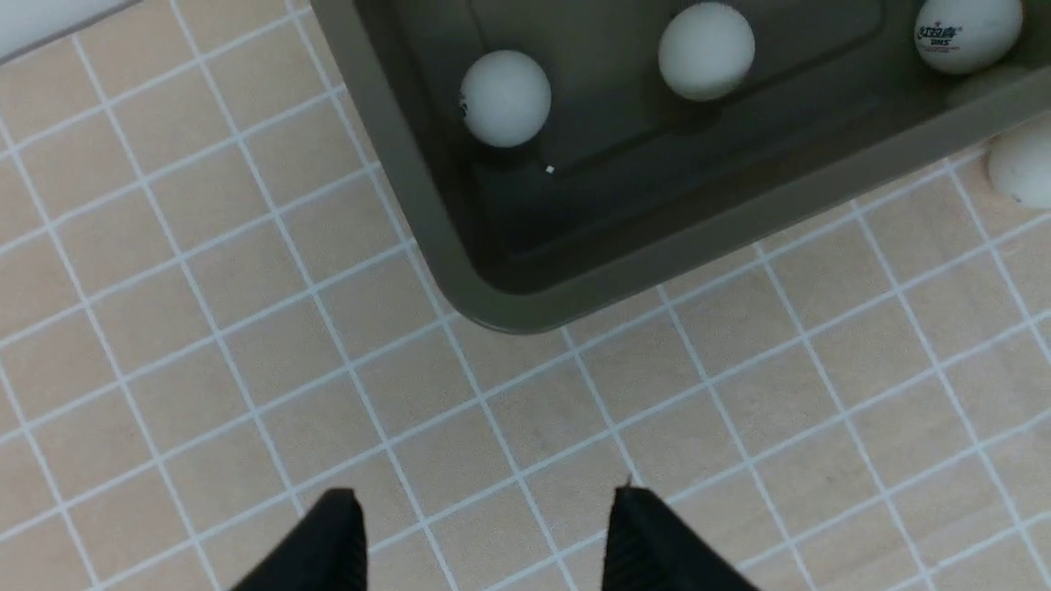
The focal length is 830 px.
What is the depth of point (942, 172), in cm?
38.1
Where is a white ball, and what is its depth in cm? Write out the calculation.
Position in the image: (506, 99)
Opposite edges: (505, 50), (505, 147)
Apparent size = 147 - 50 = 97 px
True size ≈ 4.0 cm
Depth = focal length * true size / apparent size = 830 * 4.0 / 97 = 34.2 cm
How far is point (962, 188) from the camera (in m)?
0.381
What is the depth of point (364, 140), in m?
0.386
